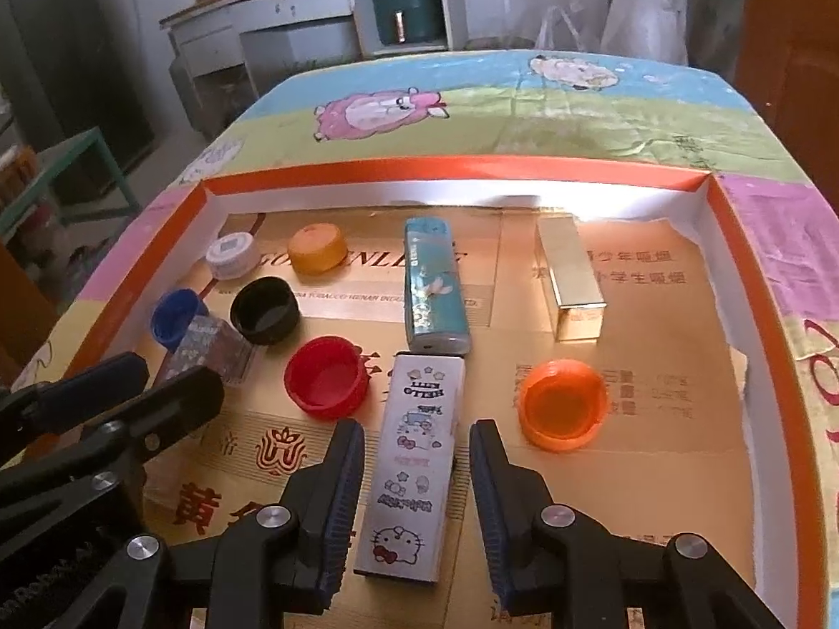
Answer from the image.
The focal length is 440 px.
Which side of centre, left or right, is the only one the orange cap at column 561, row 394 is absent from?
left
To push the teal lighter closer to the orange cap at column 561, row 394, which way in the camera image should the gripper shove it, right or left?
right
